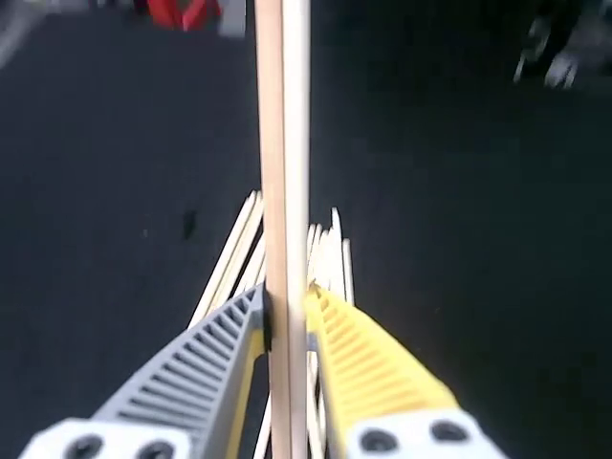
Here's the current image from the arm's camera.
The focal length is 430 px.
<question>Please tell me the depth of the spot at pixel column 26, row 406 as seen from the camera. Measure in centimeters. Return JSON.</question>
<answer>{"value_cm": 28}</answer>
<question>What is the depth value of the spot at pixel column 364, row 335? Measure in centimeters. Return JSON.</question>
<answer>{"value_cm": 10}</answer>
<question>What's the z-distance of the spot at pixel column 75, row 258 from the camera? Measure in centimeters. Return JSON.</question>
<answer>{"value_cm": 33}</answer>
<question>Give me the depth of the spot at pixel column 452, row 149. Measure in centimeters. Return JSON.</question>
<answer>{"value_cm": 34}</answer>
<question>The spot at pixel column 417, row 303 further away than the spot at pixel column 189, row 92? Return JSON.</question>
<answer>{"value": false}</answer>
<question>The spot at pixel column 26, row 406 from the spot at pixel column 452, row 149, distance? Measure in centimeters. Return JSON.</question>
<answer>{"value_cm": 35}</answer>
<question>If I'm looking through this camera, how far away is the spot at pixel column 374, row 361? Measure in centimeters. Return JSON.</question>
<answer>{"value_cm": 10}</answer>
